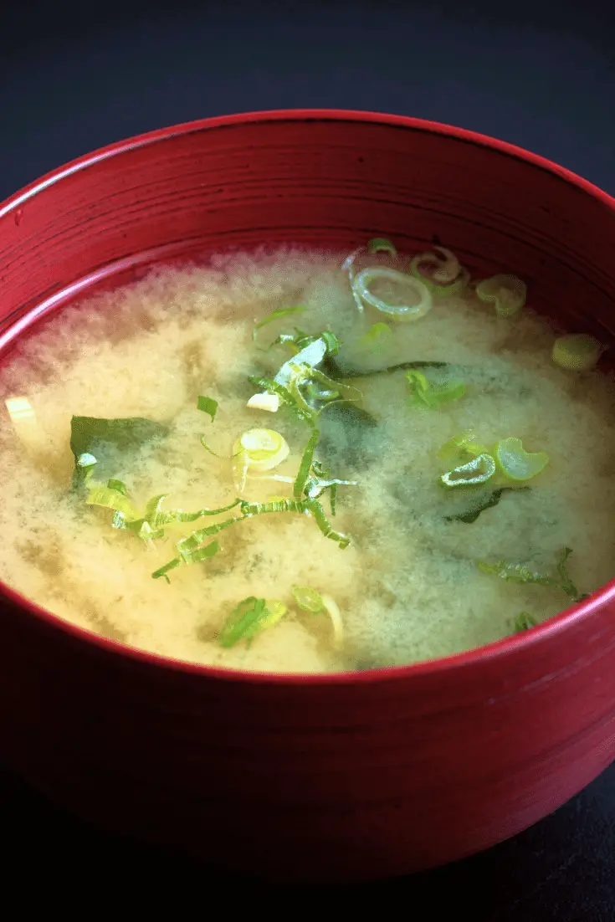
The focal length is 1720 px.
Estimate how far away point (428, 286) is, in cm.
32.2
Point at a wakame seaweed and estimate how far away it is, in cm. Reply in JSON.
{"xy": [108, 435], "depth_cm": 29.0}
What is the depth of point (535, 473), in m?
0.282
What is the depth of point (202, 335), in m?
0.314
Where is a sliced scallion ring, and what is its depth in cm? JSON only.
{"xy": [400, 280], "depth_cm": 32.3}
